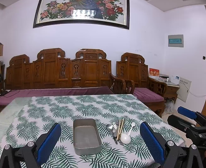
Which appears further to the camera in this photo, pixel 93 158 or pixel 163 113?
pixel 163 113

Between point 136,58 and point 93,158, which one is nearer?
point 93,158

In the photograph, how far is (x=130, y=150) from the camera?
0.367 metres

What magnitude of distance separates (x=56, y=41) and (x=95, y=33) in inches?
26.90

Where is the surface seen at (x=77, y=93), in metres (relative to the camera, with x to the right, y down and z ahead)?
(-0.353, 0.130, 1.325)

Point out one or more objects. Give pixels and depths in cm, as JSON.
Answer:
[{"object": "large white spoon", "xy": [125, 138], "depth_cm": 42.5}, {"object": "metal spoon", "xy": [109, 127], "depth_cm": 50.8}, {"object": "leaf-print tablecloth", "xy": [69, 108], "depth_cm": 70.8}, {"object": "side table", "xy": [170, 84], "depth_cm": 152.7}, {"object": "matching armchair", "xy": [138, 76], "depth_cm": 183.6}, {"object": "empty grey metal tray", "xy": [76, 129], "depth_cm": 49.1}]

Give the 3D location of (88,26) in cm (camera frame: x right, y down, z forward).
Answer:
(-24.5, -103.6, 152.1)

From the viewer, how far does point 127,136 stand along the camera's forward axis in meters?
0.438

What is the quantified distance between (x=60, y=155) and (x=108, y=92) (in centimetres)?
119.5

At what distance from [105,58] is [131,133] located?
4.613ft

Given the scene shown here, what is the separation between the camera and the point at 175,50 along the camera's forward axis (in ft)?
5.377

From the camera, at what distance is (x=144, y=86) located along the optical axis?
1.868m

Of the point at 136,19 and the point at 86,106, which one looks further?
the point at 136,19

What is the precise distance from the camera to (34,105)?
687 mm

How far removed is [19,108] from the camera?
59.0cm

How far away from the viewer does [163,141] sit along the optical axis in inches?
2.77

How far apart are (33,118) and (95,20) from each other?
5.706 ft

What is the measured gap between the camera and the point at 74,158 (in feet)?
0.999
